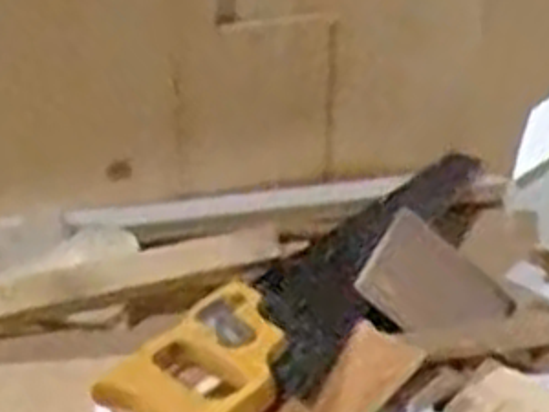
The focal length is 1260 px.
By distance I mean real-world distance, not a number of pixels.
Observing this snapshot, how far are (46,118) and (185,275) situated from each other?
16.3 centimetres

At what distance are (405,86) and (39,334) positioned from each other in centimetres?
35.0

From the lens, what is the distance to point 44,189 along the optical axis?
3.039 feet

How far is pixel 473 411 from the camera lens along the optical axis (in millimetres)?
773

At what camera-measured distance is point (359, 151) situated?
998 millimetres

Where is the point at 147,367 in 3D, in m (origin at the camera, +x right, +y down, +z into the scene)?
(-0.078, 0.098, 0.763)

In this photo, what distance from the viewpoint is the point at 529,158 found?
0.829 metres

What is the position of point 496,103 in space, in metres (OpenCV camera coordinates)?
(0.175, -0.081, 1.004)

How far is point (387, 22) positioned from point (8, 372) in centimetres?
38.4

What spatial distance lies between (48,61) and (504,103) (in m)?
0.364

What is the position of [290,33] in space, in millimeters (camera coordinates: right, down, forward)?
(11, -127, 933)

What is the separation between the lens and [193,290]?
0.841 meters

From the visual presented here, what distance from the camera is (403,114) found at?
3.259ft

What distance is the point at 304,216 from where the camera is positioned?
901mm

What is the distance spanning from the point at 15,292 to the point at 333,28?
1.016ft

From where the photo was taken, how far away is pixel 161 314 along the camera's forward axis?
0.833 metres

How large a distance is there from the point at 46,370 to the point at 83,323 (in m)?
0.041

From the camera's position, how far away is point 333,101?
3.188 ft
